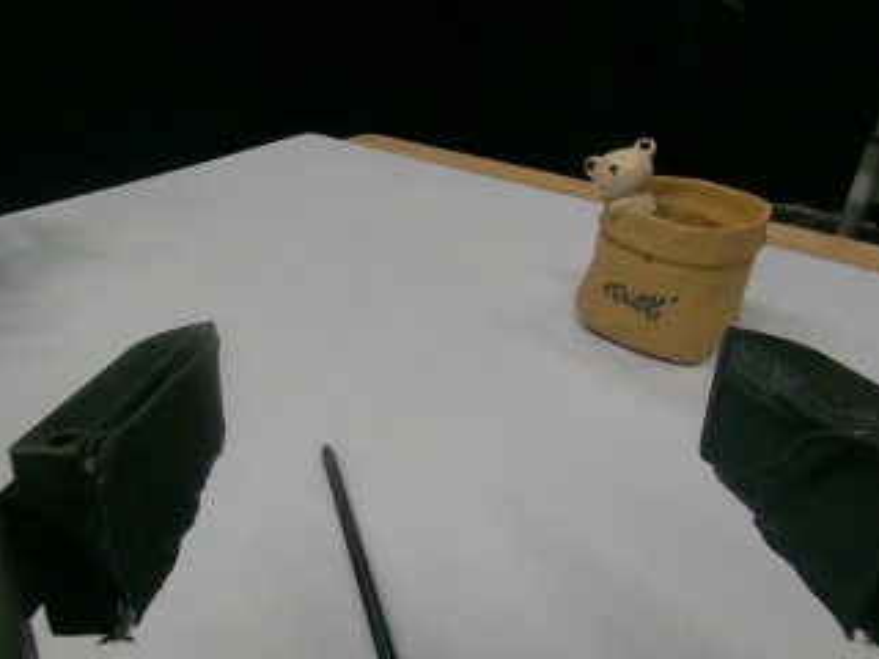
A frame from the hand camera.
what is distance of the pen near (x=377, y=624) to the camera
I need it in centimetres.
Somewhere near 19.7 centimetres.
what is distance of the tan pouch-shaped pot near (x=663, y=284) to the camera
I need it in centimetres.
Somewhere near 28.9 centimetres.
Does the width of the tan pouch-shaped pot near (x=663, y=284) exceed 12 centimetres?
No
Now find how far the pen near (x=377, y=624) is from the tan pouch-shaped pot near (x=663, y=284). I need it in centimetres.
20.2 centimetres
